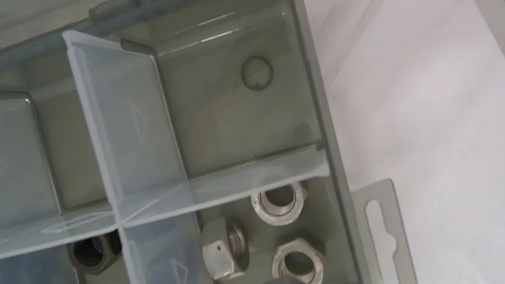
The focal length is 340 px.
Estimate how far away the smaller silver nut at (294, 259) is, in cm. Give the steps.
Physical size ≈ 2.4 cm
Edges: (274, 254), (323, 267)
Apparent size = sqrt((323 - 274)^2 + (267 - 254)^2) = 51 px
Depth = focal length * physical size / apparent size = 340 * 2.4 / 51 = 16.0 cm
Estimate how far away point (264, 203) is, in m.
0.155
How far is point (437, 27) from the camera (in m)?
0.150
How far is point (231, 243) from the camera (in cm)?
14.9
